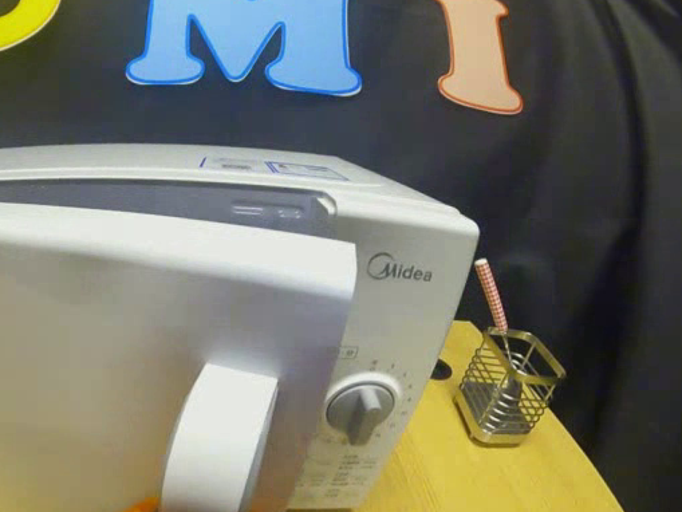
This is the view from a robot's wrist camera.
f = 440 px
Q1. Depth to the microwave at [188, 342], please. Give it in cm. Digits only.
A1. 11.1

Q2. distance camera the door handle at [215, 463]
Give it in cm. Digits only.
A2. 9.3

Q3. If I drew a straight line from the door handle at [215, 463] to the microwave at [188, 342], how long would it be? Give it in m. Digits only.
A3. 0.038

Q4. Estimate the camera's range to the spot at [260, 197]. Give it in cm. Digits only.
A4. 18.6

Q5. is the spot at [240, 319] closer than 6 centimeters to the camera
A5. no

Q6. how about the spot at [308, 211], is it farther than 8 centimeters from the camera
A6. yes

